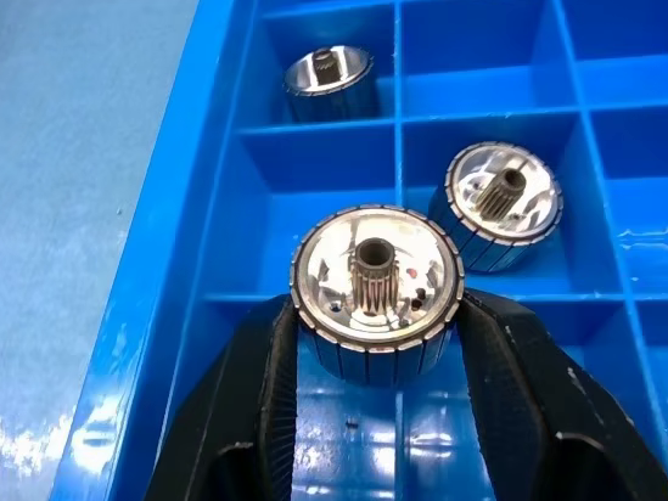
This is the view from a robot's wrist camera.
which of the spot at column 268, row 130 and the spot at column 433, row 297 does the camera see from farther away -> the spot at column 268, row 130
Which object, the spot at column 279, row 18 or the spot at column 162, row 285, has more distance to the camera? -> the spot at column 279, row 18
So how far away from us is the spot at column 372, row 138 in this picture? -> 15 centimeters
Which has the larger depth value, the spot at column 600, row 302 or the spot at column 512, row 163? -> the spot at column 512, row 163
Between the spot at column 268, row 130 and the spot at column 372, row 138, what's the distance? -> 3 centimeters
